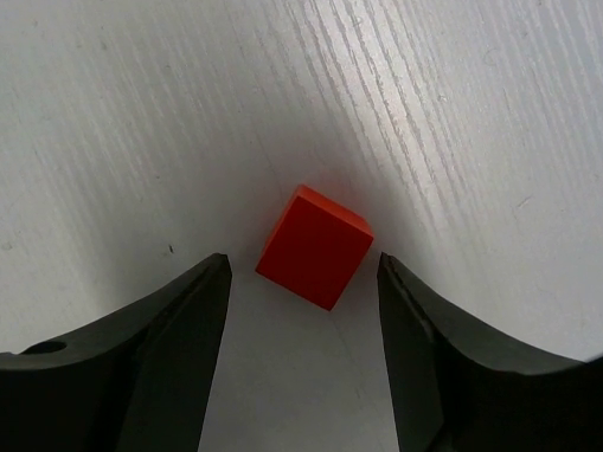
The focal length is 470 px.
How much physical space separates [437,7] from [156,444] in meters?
0.135

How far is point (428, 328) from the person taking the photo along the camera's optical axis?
0.088 metres

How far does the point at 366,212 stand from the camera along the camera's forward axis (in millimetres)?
149

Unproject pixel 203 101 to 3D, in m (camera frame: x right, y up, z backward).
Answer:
(-0.030, 0.039, -0.145)

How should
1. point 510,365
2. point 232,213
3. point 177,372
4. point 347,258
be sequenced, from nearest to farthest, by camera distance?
point 510,365 < point 177,372 < point 347,258 < point 232,213

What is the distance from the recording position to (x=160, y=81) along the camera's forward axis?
14.4 centimetres

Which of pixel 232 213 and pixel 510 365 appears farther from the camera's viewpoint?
pixel 232 213

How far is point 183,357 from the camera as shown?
104 millimetres

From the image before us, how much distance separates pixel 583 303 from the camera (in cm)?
15.2

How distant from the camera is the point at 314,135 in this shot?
0.145 metres

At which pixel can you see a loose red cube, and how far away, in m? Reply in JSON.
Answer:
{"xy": [315, 246], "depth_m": 0.130}

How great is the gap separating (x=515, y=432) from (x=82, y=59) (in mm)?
150

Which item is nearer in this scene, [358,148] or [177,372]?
[177,372]

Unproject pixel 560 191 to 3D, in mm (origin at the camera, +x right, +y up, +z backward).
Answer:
(84, 11, -145)

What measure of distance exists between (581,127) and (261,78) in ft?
0.333

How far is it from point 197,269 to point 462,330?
0.243ft

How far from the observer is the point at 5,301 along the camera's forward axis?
6.34 inches

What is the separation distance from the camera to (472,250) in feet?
0.493
